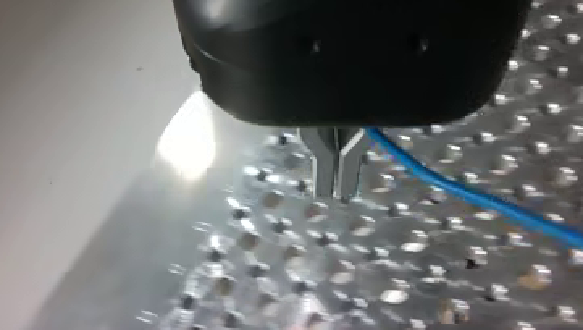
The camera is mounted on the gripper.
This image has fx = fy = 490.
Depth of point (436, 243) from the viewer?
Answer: 17.5 centimetres.
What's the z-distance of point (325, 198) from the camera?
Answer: 19.7 centimetres.
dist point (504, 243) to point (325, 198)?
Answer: 6.8 centimetres.
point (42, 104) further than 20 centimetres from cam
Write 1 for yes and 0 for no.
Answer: 1
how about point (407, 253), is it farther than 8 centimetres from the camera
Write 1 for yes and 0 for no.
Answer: 1
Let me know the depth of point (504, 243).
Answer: 16.9 centimetres.
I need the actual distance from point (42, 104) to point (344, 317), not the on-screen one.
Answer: 22.0 centimetres.
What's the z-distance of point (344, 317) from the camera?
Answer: 16.8 centimetres.
